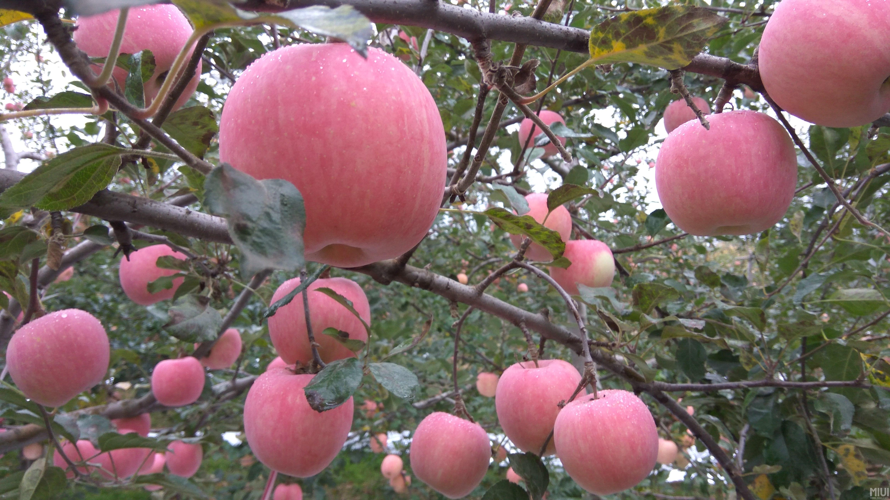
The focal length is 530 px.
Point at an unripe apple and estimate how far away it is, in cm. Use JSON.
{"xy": [342, 145], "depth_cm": 19.7}
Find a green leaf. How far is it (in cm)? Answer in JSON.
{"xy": [655, 35], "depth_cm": 22.9}
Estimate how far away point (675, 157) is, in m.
0.310
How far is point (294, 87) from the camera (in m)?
0.201
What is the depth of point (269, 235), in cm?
15.7
